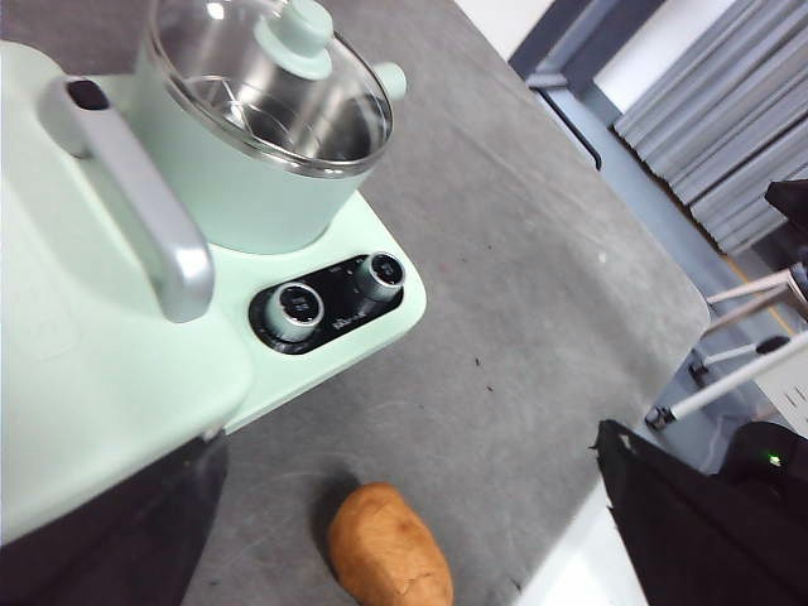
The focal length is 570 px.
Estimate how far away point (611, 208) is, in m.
0.874
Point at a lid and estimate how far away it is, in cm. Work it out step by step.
Position in the image: (261, 68)
Edge pixels: (149, 22), (391, 123)
Apparent size = √((391 − 149)² + (123 − 22)²) = 262 px
Physical size ≈ 15.5 cm
Depth = focal length × physical size ÷ apparent size = 570 × 15.5 ÷ 262 = 33.7 cm
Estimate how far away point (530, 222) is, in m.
0.719
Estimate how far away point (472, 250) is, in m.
0.622
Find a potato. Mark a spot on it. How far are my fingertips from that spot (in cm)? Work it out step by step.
Where the fingertips would meet: pixel (418, 441), depth ≈ 12.3 cm
Potato: pixel (388, 561), depth ≈ 33.3 cm
Forward = object depth − fingertip depth = 33.3 − 12.3 = 21.0 cm
Right of the fingertips ≈ -1.6 cm
Down from the fingertips ≈ 12.0 cm
Distance = √(forward² + right² + down²) = √(21.0² + (-1.6)² + 12.0²) = 24.2 cm
